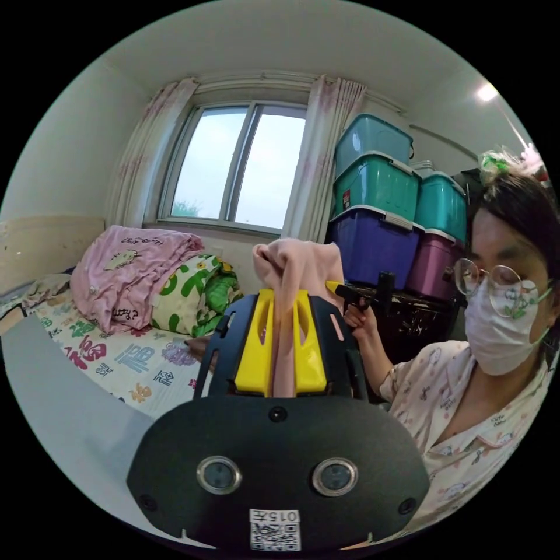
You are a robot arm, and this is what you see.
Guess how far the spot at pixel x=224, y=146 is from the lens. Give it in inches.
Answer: ~67.3 inches.
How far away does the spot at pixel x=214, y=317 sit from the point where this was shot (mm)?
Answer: ~1244 millimetres.
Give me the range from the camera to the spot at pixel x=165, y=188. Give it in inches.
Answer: ~70.6 inches.
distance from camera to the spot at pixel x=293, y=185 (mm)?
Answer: ~1469 millimetres.
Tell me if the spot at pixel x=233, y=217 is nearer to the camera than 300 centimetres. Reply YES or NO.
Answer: YES.
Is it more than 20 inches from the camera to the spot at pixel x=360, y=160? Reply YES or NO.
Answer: YES.
